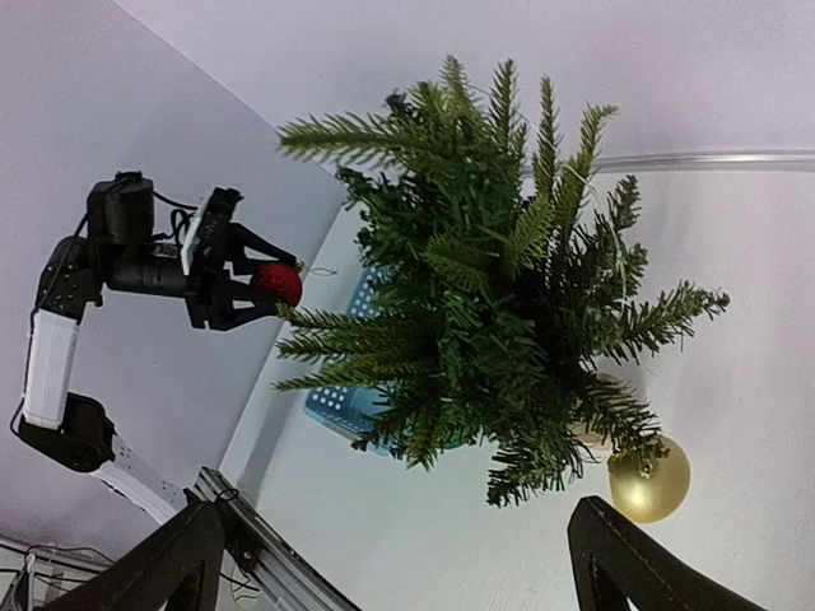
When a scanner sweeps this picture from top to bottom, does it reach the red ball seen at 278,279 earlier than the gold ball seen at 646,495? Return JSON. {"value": "yes"}
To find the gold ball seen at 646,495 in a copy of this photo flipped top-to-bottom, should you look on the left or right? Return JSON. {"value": "right"}
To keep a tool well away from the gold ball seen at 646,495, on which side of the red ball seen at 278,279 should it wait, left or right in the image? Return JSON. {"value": "left"}
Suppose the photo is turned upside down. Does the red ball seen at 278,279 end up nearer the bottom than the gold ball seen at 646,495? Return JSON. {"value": "yes"}
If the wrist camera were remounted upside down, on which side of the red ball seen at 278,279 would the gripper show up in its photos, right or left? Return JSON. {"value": "left"}
